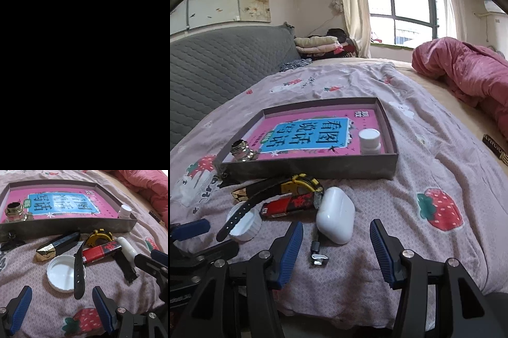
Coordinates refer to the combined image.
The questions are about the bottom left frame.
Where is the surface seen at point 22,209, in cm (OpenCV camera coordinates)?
(-10.6, -8.2, 16.6)

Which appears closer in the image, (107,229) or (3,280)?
(3,280)

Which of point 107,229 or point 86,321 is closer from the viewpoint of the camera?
point 86,321

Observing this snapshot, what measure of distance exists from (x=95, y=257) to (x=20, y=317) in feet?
0.428

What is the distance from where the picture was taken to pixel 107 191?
0.321 metres

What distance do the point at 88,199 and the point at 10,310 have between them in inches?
12.59

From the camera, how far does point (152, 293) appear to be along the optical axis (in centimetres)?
19.6

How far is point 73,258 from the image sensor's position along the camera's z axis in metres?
0.159

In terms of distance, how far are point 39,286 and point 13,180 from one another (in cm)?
44.1

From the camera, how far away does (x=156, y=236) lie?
30.0 cm

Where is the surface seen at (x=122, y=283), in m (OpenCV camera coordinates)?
(0.064, 0.047, 0.171)

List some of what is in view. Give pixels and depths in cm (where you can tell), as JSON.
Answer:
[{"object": "black hair clip", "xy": [11, 242], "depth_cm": 14.8}, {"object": "black-and-gold case", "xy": [58, 247], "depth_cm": 16.2}, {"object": "red-and-black lighter", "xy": [101, 252], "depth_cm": 17.5}, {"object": "glass bottle", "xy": [15, 213]}, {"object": "white earbud case", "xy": [127, 248], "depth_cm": 18.1}, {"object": "white lid", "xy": [62, 274], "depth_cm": 15.3}]

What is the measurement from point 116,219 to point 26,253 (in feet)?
0.570

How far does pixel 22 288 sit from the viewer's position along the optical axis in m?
0.124

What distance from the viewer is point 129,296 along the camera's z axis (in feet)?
0.545

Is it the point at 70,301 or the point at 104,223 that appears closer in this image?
the point at 70,301

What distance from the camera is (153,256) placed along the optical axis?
0.175m

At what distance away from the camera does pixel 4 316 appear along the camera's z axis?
0.055m
